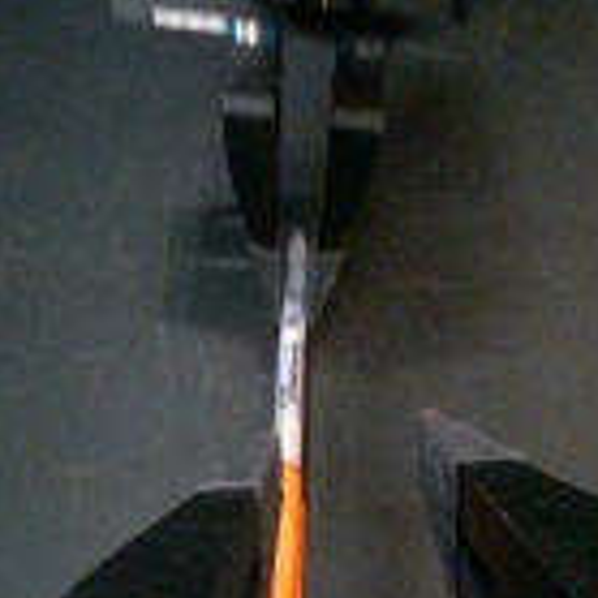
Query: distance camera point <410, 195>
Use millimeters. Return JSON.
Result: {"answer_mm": 298}
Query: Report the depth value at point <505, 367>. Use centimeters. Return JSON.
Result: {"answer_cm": 26.7}
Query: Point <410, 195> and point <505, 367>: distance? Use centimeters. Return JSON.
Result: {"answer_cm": 7.1}
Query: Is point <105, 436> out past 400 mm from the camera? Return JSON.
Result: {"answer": false}
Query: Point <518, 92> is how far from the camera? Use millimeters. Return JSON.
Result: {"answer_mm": 320}
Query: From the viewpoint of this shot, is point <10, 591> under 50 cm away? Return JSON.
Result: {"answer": true}
